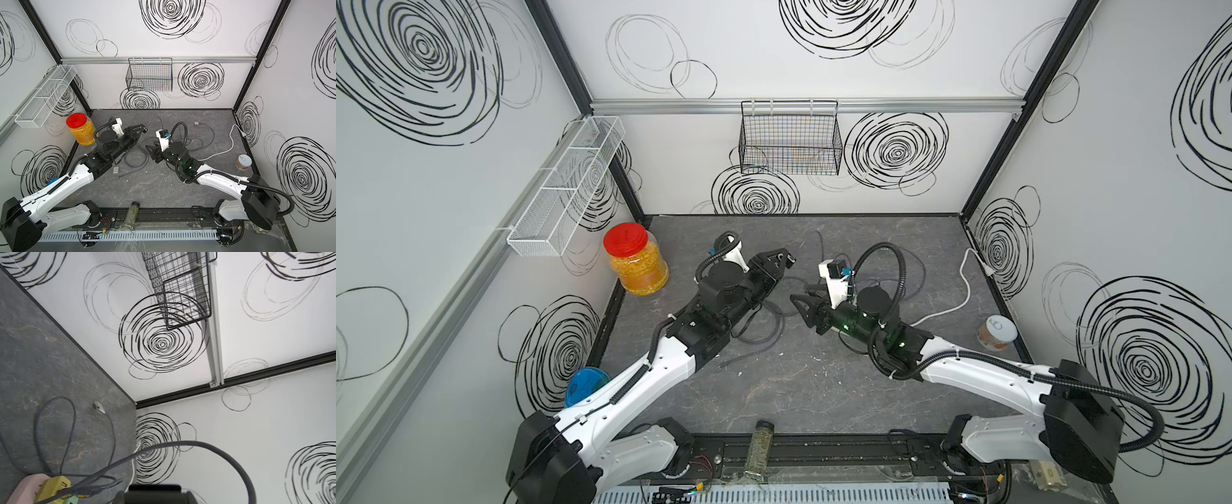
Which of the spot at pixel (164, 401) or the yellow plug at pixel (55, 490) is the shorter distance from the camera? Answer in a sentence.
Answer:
The yellow plug at pixel (55, 490) is closer.
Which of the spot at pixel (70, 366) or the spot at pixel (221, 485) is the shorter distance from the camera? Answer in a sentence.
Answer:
The spot at pixel (70, 366) is closer.
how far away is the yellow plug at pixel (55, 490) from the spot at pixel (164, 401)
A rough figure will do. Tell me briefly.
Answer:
Approximately 656 millimeters.
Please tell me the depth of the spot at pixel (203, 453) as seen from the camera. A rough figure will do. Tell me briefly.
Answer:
743 millimeters, roughly.
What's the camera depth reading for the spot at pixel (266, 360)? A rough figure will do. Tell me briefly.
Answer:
Close to 790 millimeters.
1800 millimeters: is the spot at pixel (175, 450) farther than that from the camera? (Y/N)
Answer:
N
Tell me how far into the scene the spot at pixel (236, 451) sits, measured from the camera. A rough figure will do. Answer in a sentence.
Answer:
I'd say 715 millimeters.
